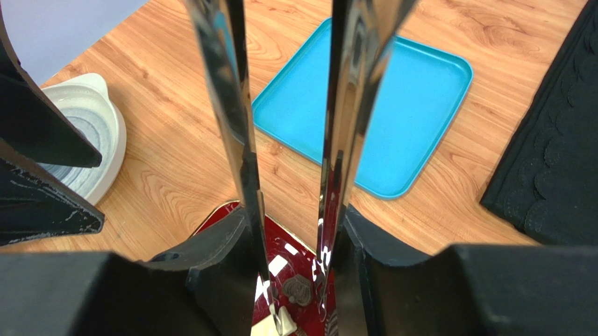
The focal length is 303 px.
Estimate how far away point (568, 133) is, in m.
0.279
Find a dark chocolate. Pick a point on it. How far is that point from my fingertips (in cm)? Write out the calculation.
Where the fingertips would meet: at (293, 201), depth ≈ 14.9 cm
Dark chocolate: at (299, 288), depth ≈ 24.4 cm
Forward = object depth − fingertip depth = 24.4 − 14.9 = 9.5 cm
Right of the fingertips ≈ 0.4 cm
Down from the fingertips ≈ 8.2 cm
Distance = √(forward² + right² + down²) = √(9.5² + 0.4² + 8.2²) = 12.6 cm
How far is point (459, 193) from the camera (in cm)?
27.8
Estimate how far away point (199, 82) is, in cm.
37.1
